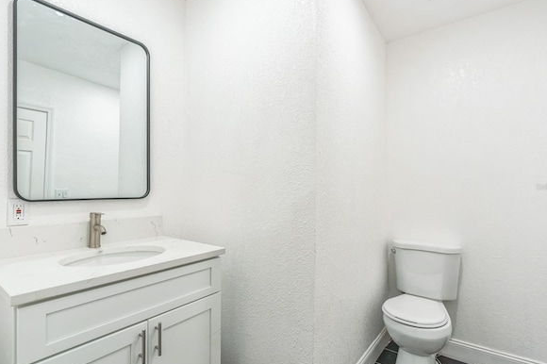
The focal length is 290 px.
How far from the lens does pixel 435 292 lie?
2.02m

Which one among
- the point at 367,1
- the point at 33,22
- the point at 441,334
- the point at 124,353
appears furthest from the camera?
the point at 367,1

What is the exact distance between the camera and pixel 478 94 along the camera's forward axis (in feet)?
6.73

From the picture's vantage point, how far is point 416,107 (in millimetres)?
2280

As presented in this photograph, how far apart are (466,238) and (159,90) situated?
2269 millimetres

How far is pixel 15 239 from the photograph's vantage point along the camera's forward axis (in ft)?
3.93

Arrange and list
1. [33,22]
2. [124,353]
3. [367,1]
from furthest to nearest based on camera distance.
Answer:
[367,1]
[33,22]
[124,353]

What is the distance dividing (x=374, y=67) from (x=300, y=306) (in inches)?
68.3

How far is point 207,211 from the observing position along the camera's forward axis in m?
1.73

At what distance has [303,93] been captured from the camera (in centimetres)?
138

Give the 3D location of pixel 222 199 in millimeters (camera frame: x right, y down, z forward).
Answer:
(-294, 100, 1664)

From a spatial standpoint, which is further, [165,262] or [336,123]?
[336,123]

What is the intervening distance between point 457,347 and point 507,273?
621mm

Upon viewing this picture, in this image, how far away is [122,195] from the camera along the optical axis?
1.57m

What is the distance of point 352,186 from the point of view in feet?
5.68

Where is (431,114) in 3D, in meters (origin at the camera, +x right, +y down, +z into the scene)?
(1.17, -0.50, 2.22)

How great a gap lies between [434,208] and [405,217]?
0.22 meters

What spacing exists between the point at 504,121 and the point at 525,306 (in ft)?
3.91

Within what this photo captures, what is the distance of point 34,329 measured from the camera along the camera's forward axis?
0.81 meters

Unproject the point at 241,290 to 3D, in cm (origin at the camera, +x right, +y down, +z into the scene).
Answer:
(-17, 59, 157)

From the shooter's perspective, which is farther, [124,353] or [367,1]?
[367,1]

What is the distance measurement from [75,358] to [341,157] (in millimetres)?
1386

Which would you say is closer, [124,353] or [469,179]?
[124,353]
